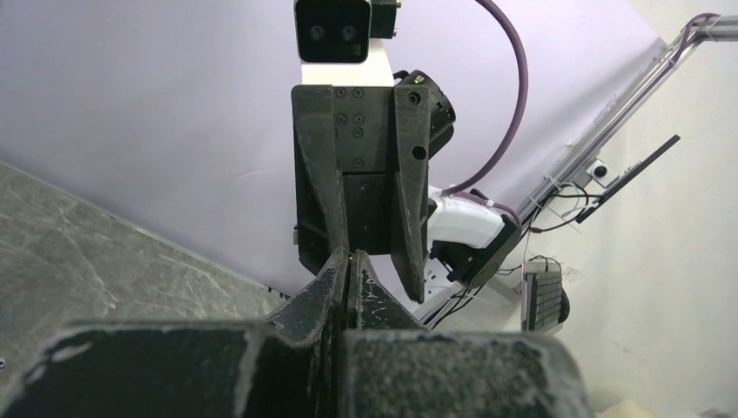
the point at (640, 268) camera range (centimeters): 125.0
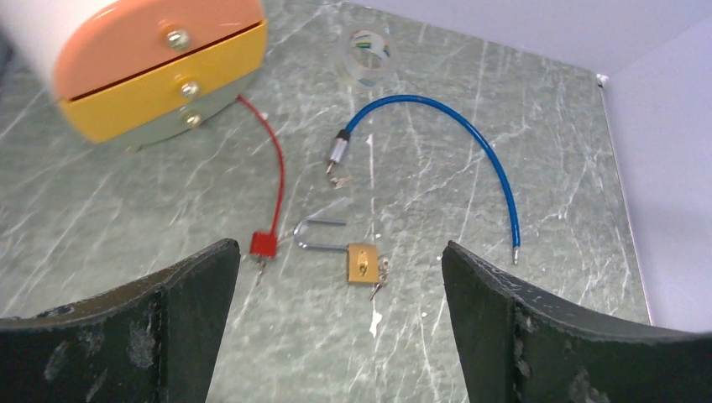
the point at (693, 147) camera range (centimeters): 72.9
